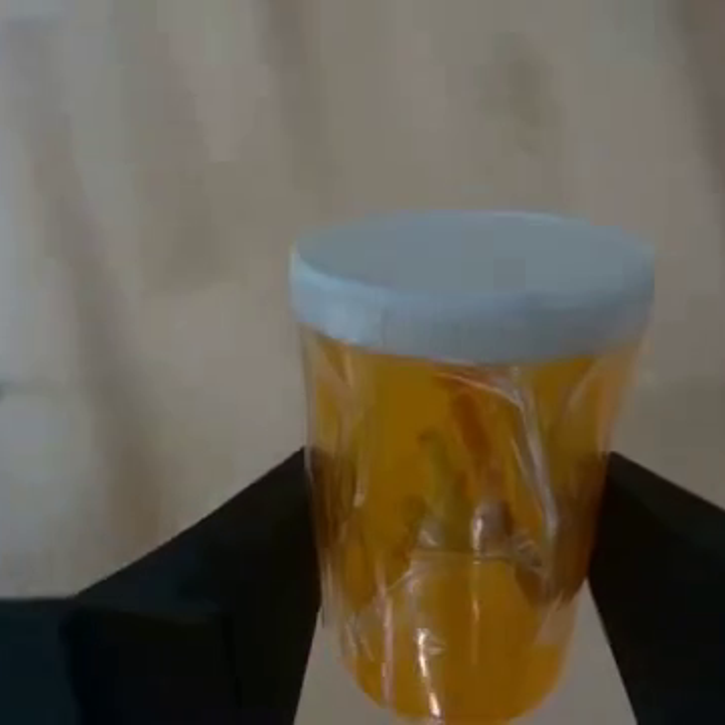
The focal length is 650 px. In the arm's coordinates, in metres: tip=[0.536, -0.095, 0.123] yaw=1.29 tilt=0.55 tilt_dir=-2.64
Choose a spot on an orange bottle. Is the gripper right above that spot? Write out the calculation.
Orange bottle: pixel (464, 462)
Where the gripper would land: (461, 481)
Gap right in the image ≈ 0.012 m
Gap up in the image ≈ 0.008 m
Image right, in the arm's axes = (cos(yaw), sin(yaw)) = (cos(1.29), sin(1.29)) = (0.277, 0.961)
Image up, in the arm's axes = (-sin(yaw), cos(yaw)) = (-0.961, 0.277)
Move = gap right · image right + gap up · image up = 0.012 · (0.277, 0.961) + 0.008 · (-0.961, 0.277) = (-0.004, 0.014) m
New position = tip + move = (0.536, -0.095) + (-0.004, 0.014) = (0.532, -0.081) m
Distance to move = √((-0.004)² + 0.014²) = 0.015 m
Lined up (within 0.02 m)? 0.015 < 0.02, so yes
